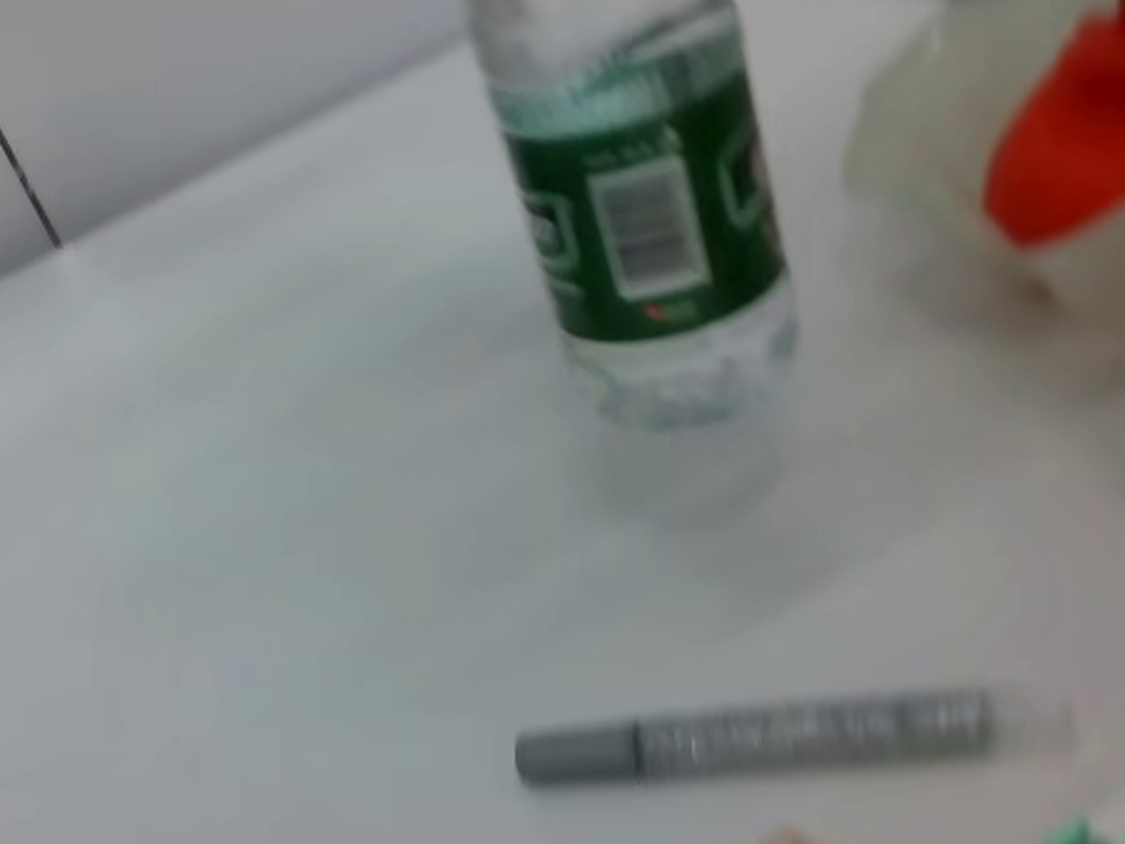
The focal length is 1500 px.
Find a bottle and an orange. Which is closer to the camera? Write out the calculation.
Bottle: pixel (630, 168), depth: about 37.1 cm
Orange: pixel (1078, 115), depth: about 45.9 cm
Compare the depths: 37.1 < 45.9
Closer: bottle
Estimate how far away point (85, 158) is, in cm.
89.6
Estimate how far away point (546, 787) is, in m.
0.384
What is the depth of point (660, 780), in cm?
37.2
